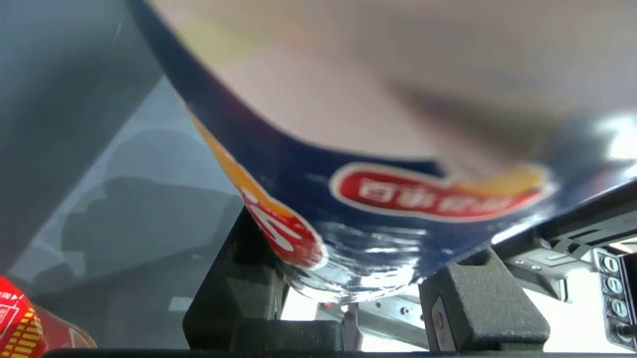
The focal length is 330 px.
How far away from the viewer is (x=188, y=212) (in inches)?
8.75

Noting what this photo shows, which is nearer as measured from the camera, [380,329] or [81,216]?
[81,216]

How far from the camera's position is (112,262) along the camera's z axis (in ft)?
0.632

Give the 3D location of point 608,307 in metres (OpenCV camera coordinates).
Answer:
(0.373, 0.160, 0.413)

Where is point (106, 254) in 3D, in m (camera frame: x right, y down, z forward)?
(-0.126, 0.042, 0.193)

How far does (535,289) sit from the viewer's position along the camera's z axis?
387 mm

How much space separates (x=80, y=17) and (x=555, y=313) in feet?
1.859

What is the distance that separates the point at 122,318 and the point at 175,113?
14.8 cm

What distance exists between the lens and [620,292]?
43.0 cm

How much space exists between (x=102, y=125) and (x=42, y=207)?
2.60 inches

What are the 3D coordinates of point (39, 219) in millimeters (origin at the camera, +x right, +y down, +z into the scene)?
(-163, 21, 188)

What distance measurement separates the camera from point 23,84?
21.8 centimetres

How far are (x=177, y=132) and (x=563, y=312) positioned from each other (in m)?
0.468

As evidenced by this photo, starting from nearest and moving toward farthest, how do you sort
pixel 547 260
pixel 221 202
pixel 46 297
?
pixel 46 297
pixel 221 202
pixel 547 260

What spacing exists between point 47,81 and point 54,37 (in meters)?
0.041

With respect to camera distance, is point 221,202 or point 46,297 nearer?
point 46,297

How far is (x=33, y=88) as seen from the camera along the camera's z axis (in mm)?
220

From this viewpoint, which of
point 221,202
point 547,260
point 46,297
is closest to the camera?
point 46,297

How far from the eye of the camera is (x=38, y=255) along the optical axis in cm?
18.1

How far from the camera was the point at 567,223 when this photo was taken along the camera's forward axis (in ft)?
0.996

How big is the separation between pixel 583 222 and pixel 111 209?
0.382 meters

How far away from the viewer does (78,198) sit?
20.1 centimetres

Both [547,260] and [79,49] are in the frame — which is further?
[547,260]
